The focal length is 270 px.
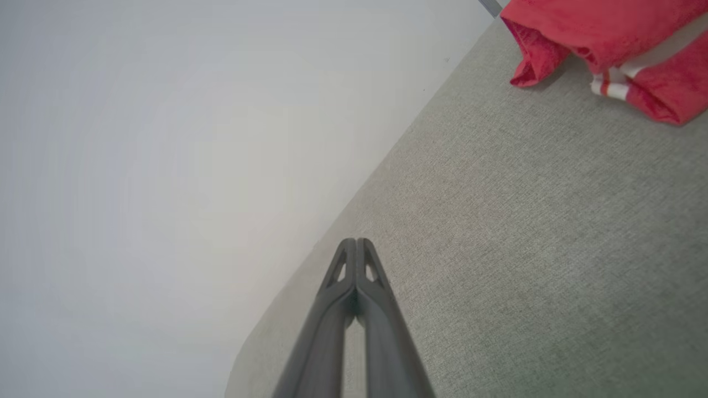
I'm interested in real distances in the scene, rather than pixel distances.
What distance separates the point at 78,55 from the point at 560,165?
26.38 inches

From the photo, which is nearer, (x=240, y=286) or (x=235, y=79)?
(x=235, y=79)

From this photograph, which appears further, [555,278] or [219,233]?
[219,233]

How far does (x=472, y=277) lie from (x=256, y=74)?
522mm

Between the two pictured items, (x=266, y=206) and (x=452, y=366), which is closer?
(x=452, y=366)

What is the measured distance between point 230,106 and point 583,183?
0.568 m

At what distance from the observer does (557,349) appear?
0.126 m

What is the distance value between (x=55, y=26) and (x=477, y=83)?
24.03 inches

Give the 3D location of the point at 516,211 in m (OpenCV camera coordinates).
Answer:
(0.102, -0.005, 0.170)

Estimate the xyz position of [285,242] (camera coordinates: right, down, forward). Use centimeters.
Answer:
(-18.0, 6.1, 71.5)

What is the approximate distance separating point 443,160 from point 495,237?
111mm

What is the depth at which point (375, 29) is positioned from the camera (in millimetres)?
491

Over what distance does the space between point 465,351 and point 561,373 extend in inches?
1.93

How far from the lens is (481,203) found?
0.197 meters

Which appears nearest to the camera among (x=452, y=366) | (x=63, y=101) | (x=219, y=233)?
(x=452, y=366)

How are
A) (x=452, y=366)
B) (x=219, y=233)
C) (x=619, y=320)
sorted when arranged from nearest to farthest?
(x=619, y=320) → (x=452, y=366) → (x=219, y=233)

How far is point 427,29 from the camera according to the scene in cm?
50.0

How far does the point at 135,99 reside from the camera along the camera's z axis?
0.494 m

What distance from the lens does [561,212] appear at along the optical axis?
149 millimetres

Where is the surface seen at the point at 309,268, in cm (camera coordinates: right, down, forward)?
(-7.0, 7.8, 42.9)

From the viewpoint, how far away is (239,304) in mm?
781

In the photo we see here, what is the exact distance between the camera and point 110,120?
493 millimetres

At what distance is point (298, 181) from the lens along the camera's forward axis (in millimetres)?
634
